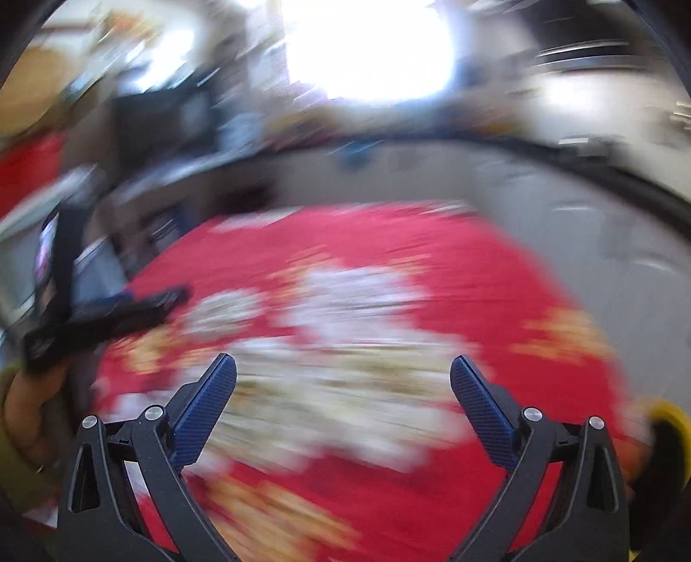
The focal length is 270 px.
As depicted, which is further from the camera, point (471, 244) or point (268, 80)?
point (268, 80)

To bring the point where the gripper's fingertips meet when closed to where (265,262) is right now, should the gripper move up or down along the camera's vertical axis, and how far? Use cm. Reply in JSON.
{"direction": "up", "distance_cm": 7.3}

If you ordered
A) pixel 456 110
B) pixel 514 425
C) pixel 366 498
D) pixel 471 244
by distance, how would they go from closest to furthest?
pixel 514 425 < pixel 366 498 < pixel 471 244 < pixel 456 110

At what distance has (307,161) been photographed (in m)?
1.506

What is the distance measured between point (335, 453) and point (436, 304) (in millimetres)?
213

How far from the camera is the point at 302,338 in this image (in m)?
0.277

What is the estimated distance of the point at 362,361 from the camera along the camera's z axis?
250 mm

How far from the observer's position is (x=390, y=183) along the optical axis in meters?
1.547

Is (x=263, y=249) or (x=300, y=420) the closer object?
(x=300, y=420)

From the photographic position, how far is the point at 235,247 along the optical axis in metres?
0.492

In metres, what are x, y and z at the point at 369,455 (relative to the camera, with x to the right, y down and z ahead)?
(0.019, 0.129, 0.170)

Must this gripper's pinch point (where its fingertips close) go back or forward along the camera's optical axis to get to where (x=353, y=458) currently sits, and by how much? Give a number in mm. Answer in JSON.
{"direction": "forward", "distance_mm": 39}

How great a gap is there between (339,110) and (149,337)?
209.4cm

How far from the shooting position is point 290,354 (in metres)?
0.258

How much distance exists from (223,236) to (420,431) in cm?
54.6

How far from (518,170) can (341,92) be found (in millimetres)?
1492

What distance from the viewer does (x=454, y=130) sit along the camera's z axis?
5.642ft

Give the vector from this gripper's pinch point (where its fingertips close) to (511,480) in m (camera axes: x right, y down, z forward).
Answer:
(0.040, 0.011, -0.088)

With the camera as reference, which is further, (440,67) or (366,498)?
(440,67)

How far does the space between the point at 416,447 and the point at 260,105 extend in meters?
2.034

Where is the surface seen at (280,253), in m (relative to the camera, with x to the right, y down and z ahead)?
(-0.109, -0.053, 0.450)

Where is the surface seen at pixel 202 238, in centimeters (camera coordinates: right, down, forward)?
(-33.7, -10.8, 56.3)

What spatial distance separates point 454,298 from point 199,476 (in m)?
0.339

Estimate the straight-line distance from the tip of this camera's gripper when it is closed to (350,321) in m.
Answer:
0.169

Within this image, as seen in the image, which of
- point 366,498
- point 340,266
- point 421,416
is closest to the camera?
point 366,498

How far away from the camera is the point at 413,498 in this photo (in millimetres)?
136

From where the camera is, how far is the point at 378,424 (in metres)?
0.192
